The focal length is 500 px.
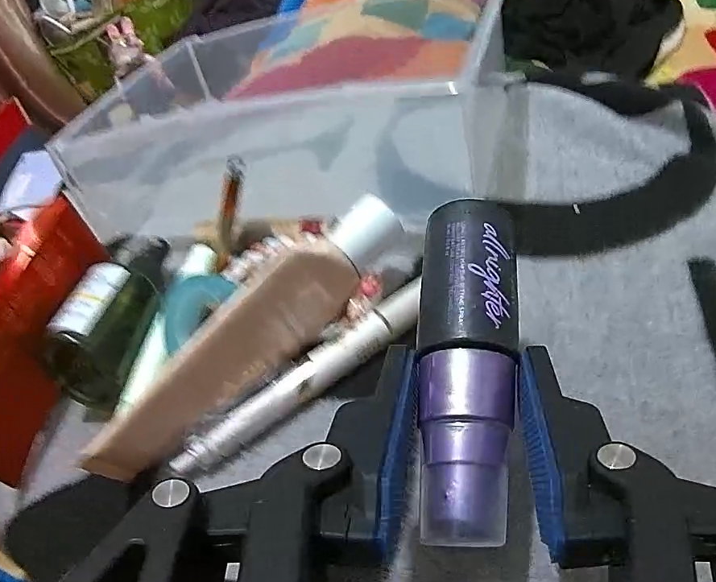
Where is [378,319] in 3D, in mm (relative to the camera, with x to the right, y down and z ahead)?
(7, 10, 176)

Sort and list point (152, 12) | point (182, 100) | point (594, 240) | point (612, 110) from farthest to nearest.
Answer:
point (152, 12) → point (182, 100) → point (612, 110) → point (594, 240)

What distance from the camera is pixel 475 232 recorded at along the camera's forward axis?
127mm

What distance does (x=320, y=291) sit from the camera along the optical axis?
6.94 inches

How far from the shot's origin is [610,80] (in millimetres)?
243

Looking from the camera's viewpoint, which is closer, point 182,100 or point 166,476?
point 166,476

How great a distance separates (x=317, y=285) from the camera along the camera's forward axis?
175 mm

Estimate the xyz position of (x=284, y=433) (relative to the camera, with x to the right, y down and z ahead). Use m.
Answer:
(-0.026, 0.049, 0.166)

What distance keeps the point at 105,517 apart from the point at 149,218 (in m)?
0.175

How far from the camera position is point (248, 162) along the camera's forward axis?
8.59 inches

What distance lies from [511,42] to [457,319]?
56.5 cm

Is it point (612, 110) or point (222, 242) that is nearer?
point (222, 242)

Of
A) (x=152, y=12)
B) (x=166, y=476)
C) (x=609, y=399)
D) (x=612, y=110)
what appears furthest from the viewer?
(x=152, y=12)

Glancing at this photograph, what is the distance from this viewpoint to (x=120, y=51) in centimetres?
109.4

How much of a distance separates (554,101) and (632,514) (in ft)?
0.820

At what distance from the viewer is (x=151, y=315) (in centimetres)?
20.7

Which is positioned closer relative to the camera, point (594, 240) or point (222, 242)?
point (594, 240)

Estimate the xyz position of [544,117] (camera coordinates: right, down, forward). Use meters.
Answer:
(0.102, -0.097, 0.252)

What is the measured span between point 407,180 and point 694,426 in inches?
5.65

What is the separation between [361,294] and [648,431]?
0.109 metres

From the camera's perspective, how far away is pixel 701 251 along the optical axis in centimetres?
16.4

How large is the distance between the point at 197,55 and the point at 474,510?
384 mm

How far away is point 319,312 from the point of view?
0.179 metres
